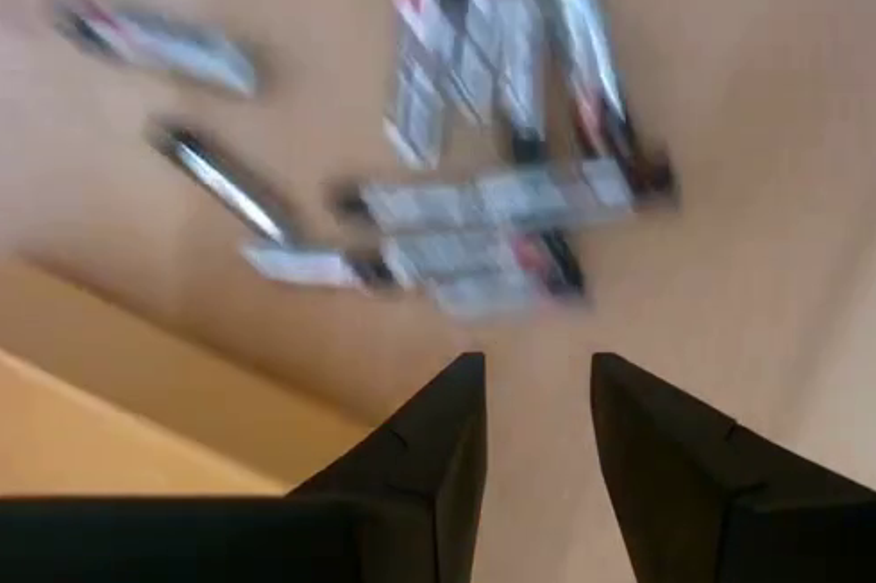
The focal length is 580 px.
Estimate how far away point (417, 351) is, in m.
0.17
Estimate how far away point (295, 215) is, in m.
0.17
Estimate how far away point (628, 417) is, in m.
0.09
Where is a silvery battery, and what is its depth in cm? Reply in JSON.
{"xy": [122, 33], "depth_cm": 15.5}
